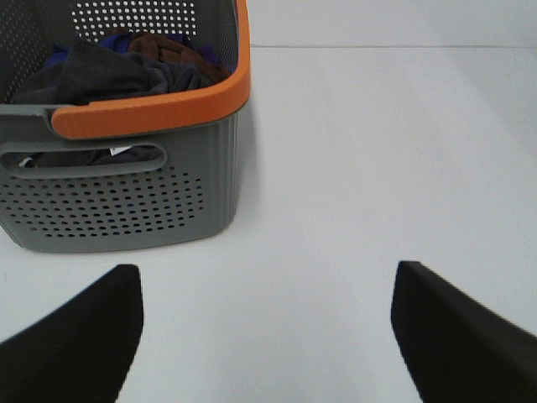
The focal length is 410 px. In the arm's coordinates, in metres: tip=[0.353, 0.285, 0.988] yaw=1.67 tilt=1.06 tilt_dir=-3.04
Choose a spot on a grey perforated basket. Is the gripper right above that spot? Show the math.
Grey perforated basket: at (159, 202)
Going straight down, the gripper lands: below the picture
Offset right in the picture ≈ -0.092 m
Offset up in the picture ≈ 0.176 m
Picture right, in the arm's axes = (cos(yaw), sin(yaw)) = (cos(1.67), sin(1.67)) = (-0.099, 0.995)
Picture up, in the arm's axes = (-sin(yaw), cos(yaw)) = (-0.995, -0.099)
Move = offset right × picture right + offset up × picture up = -0.092 × (-0.099, 0.995) + 0.176 × (-0.995, -0.099) = (-0.166, -0.109) m
Goal = tip + move = (0.353, 0.285) + (-0.166, -0.109) = (0.187, 0.176) m
Distance to move = √((-0.166)² + (-0.109)²) = 0.199 m
Lined up (within 0.02 m)? 0.199 ≥ 0.02, so no
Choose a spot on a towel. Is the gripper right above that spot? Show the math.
Towel: at (96, 74)
Going straight down, the gripper lands: below the picture
Offset right in the picture ≈ -0.164 m
Offset up in the picture ≈ 0.294 m
Picture right, in the arm's axes = (cos(yaw), sin(yaw)) = (cos(1.67), sin(1.67)) = (-0.099, 0.995)
Picture up, in the arm's axes = (-sin(yaw), cos(yaw)) = (-0.995, -0.099)
Move = offset right × picture right + offset up × picture up = -0.164 × (-0.099, 0.995) + 0.294 × (-0.995, -0.099) = (-0.276, -0.192) m
Goal = tip + move = (0.353, 0.285) + (-0.276, -0.192) = (0.077, 0.093) m
Distance to move = √((-0.276)² + (-0.192)²) = 0.336 m
Lined up (within 0.02 m)? 0.336 ≥ 0.02, so no
